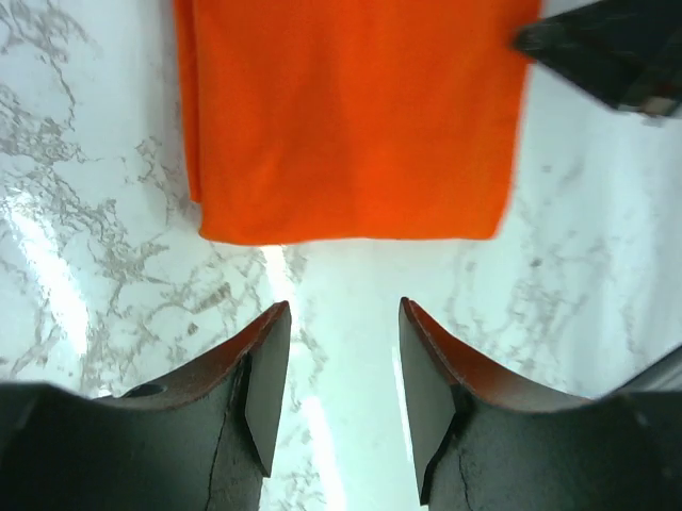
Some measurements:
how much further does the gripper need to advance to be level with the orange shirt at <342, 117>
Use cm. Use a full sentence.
To be level with the orange shirt at <342, 117>, the gripper must still advance 11.4 centimetres.
